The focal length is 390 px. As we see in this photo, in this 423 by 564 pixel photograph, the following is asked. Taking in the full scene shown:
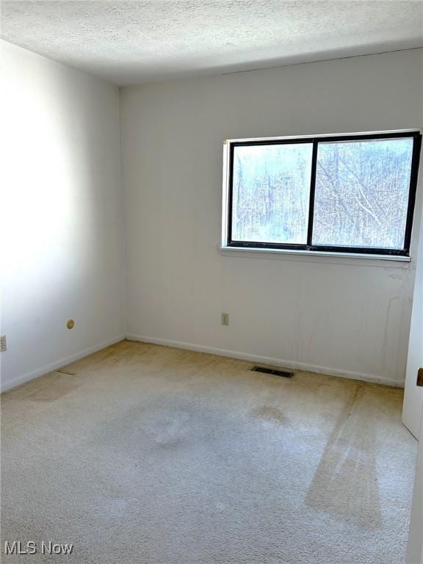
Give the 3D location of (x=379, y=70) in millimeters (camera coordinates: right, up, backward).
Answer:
(1244, 1571, -2873)

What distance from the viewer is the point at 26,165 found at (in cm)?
298

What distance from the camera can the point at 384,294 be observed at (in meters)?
3.08

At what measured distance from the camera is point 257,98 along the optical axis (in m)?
3.30

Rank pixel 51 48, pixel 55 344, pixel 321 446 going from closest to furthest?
1. pixel 321 446
2. pixel 51 48
3. pixel 55 344

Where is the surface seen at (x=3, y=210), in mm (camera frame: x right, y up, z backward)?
(-1519, 523, -2828)

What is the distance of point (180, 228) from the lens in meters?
3.77

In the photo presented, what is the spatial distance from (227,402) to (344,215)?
1.76 meters

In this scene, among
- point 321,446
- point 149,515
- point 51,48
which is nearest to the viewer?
point 149,515

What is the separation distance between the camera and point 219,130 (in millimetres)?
3479

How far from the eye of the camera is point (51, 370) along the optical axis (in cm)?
332

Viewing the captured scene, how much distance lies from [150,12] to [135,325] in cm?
282

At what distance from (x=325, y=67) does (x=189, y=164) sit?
1383 millimetres

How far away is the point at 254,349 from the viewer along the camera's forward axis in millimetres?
3635

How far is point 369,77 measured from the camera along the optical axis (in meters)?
2.91

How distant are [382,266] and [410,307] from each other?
38cm

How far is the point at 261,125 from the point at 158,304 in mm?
1976

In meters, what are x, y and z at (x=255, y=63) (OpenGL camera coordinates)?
(0.35, 1.76, -3.12)

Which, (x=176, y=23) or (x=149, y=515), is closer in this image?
(x=149, y=515)

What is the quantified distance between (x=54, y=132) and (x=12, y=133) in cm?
42

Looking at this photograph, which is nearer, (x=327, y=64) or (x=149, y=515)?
(x=149, y=515)

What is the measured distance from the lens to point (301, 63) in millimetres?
3094
